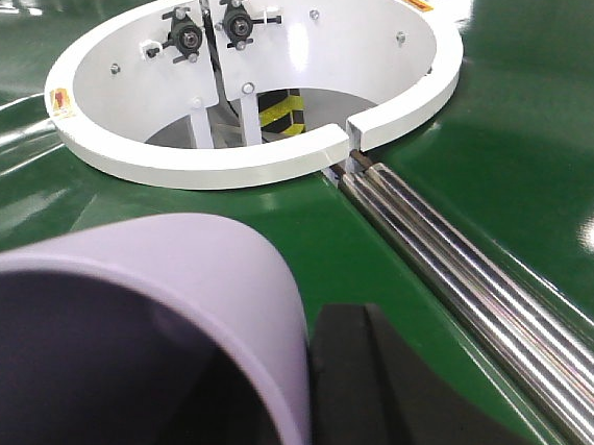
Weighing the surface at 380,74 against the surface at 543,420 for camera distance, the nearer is the surface at 543,420.
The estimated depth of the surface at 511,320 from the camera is 477 mm.
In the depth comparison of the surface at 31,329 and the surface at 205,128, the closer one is the surface at 31,329.
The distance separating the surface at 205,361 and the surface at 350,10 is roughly 952 mm.
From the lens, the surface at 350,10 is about 991 mm away.
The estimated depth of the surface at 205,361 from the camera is 166 mm.
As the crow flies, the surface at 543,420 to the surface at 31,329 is 409 mm.
